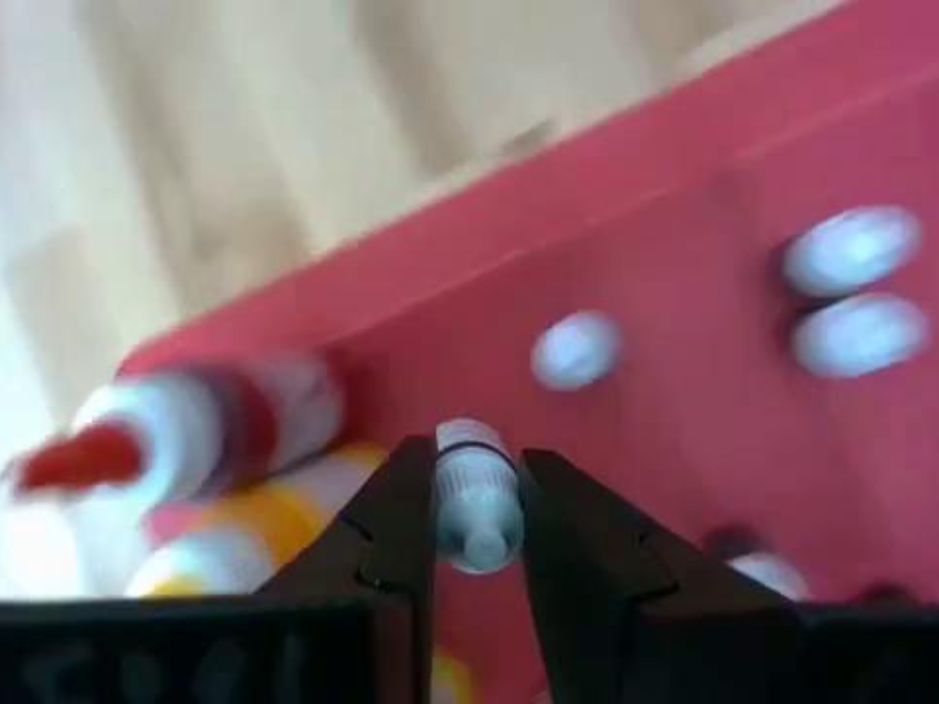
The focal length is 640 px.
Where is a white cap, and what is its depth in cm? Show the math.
Pixel: (865, 333)
Edge pixels: (847, 299), (873, 370)
Span in pixels = sqrt((873 - 847)**2 + (370 - 299)**2) = 76 px
True span ~ 1.7 cm
Depth = focal length * true span / span in pixels = 640 * 1.7 / 76 = 14.3 cm
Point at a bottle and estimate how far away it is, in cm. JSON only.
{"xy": [480, 501], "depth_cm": 9.2}
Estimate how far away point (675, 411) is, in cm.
18.9
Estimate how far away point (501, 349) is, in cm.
20.3
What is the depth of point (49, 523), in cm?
25.9
